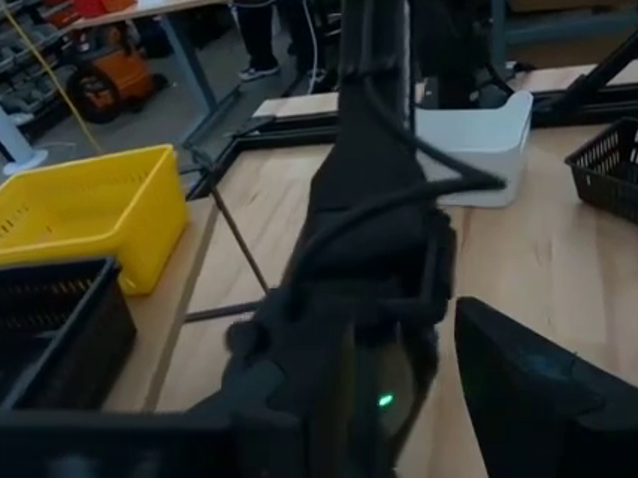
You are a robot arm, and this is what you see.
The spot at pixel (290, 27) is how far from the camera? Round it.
roughly 295 cm
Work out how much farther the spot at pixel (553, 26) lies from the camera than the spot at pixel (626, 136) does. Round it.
roughly 169 cm
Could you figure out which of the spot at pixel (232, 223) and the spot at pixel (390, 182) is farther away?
the spot at pixel (232, 223)
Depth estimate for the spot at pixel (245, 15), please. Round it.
roughly 302 cm
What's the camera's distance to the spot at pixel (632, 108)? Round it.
roughly 61 cm
